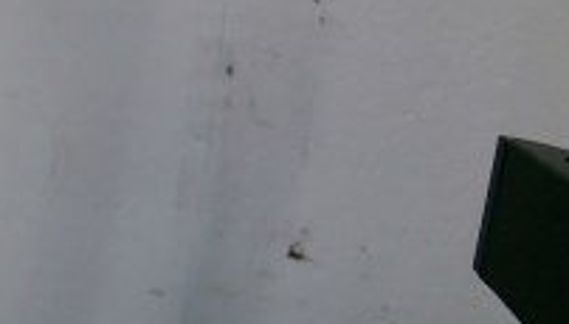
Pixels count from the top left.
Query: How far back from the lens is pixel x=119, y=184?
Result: ~0.240 m
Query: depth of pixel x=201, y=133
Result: ~0.239 m
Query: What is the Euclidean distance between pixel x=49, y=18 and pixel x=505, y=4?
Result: ~0.173 m
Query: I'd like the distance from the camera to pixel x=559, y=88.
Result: ~0.241 m
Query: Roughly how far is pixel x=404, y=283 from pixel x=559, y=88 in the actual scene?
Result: ~0.090 m
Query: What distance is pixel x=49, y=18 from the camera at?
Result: ~0.234 m
